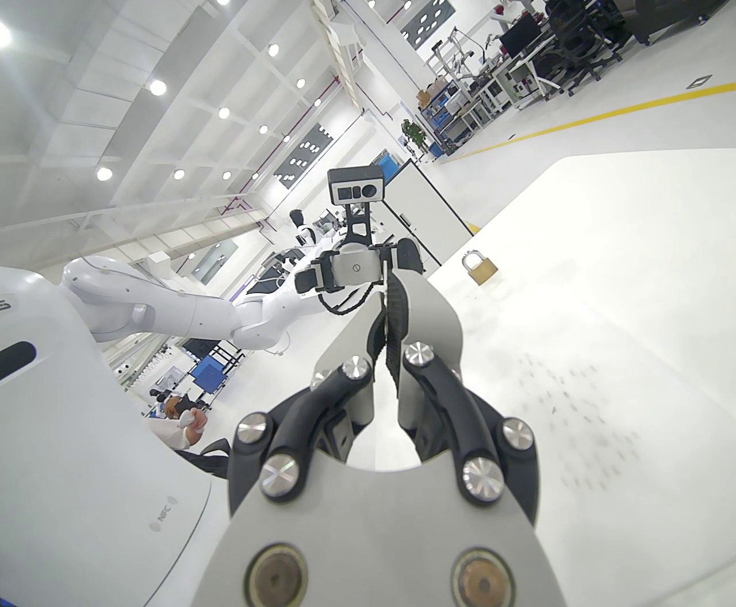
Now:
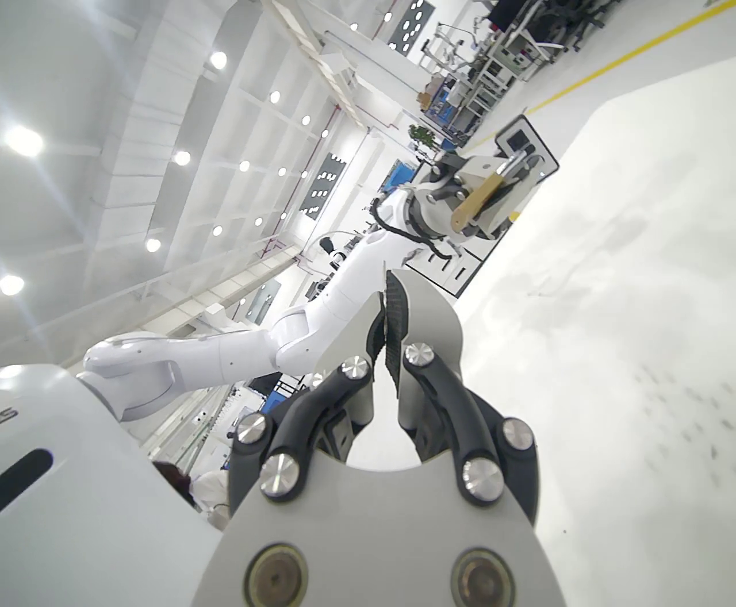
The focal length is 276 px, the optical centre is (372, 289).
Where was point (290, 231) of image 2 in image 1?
[259, 193]
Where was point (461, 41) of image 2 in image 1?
[471, 53]
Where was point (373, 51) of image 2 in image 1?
[385, 34]
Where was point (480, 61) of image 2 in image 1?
[484, 77]
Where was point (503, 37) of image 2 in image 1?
[510, 61]
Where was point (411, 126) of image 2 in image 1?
[406, 121]
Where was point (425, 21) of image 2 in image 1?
[443, 21]
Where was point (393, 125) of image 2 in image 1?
[388, 113]
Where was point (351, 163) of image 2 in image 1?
[337, 140]
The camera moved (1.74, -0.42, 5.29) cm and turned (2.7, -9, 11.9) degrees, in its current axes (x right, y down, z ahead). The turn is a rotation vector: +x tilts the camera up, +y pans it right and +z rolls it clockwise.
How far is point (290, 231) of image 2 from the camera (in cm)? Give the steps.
In image 1: (259, 193)
Lens distortion: small
Corrected for the turn = (259, 193) rotated by (-2.7, 9, -11.9) degrees = (293, 231)
Shift in x = 293 - 290 = 3 px, too small to triangulate
Depth ~ 661.0 cm
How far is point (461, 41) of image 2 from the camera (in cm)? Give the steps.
In image 1: (471, 53)
Lens distortion: too large to triangulate
Depth ~ 525.7 cm
